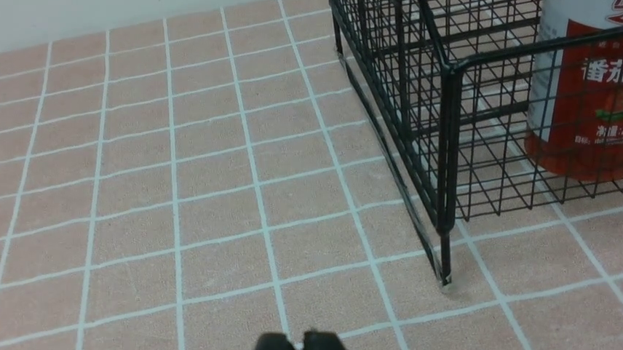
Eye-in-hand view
<question>Please tell me the depth of point (22,172) as seen from the camera. (in centimetres) A rough figure will do. Write numbers in words.</question>
<answer>Forty-two centimetres.</answer>
<question>What's the distance from my viewpoint to point (431,35) in centimetres? A rough figure will do. Write numbers in words.</question>
<answer>Twenty-four centimetres.</answer>
<question>How far is point (439,265) from where the picture was taken in centimetres? A rough figure will do. Write numbers in words.</question>
<answer>Thirty-one centimetres.</answer>
<question>Does point (359,139) sit beyond the 57 centimetres mark from the camera?</question>
<answer>No.</answer>
<question>Tell me the distance between the camera and point (434,299). (in centimetres) A rough figure will do. Write numbers in words.</question>
<answer>Thirty centimetres.</answer>
<question>camera to point (195,228) distance pls
(in centimetres) A rough figure will do. Write numbers in words.</question>
<answer>Thirty-five centimetres.</answer>
<question>What's the distance to point (44,212) from the camera position in centimetres? A rough figure will do. Write numbers in words.</question>
<answer>Thirty-eight centimetres.</answer>
